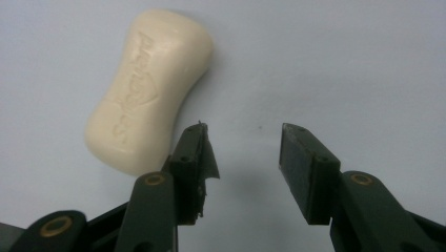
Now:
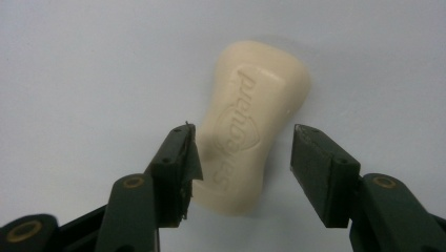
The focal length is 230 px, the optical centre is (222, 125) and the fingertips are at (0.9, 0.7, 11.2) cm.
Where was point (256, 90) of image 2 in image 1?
[154, 48]
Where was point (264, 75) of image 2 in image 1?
[162, 34]
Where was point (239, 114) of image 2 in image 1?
[138, 71]
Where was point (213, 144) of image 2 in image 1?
[114, 99]
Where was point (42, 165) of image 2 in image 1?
out of view
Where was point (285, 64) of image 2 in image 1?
[184, 26]
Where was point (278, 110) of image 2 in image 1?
[175, 68]
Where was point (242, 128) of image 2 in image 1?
[141, 84]
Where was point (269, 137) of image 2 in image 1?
[168, 93]
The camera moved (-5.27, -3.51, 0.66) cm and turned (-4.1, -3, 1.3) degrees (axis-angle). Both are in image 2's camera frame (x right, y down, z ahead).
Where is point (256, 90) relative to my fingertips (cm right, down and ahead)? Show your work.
Match in image 1: (154, 48)
Lens distortion: small
Without the rotation = (154, 48) rotated by (4.1, 3, -1.3) degrees = (163, 32)
Shift in x = 163 − 256 = -93 px
Pixels from centre = 163 − 222 = -59 px
Depth = (focal length × move right − pixels from centre × move ahead) ÷ shift = (230 × (-5.27) − (-59) × 0.66) ÷ (-93) = (-1212.1 − (-38.94)) ÷ (-93) = -1173.16 ÷ (-93) = 12.6 cm
Right of the camera = (x − centre x) × depth ÷ focal length = (256 − 222) × 12.6 ÷ 230 = 1.9 cm
Down from the camera = (y − centre y) × depth ÷ focal length = (90 − 125) × 12.6 ÷ 230 = -1.9 cm
From the fingertips = (right, down, depth) − fingertips = (1.9, -1.9, 12.6) − (0.9, 0.7, 11.2) = (1.0, -2.6, 1.4) cm
Would the fingertips close on that exact spot? no
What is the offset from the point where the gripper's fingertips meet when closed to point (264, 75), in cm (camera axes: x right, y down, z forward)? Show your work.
Match in image 1: (162, 34)
Lens distortion: small
Without the rotation = (162, 34) rotated by (4.1, 3, -1.3) degrees = (171, 17)
Shift in x = 171 − 264 = -93 px
Pixels from centre = 171 − 222 = -51 px
Depth = (focal length × move right − pixels from centre × move ahead) ÷ shift = (230 × (-5.27) − (-51) × 0.66) ÷ (-93) = (-1212.1 − (-33.66)) ÷ (-93) = -1178.44 ÷ (-93) = 12.7 cm
Right of the camera = (x − centre x) × depth ÷ focal length = (264 − 222) × 12.7 ÷ 230 = 2.3 cm
Down from the camera = (y − centre y) × depth ÷ focal length = (75 − 125) × 12.7 ÷ 230 = -2.8 cm
From the fingertips = (right, down, depth) − fingertips = (2.3, -2.8, 12.7) − (0.9, 0.7, 11.2) = (1.4, -3.5, 1.5) cm
Would the fingertips close on that exact spot? no
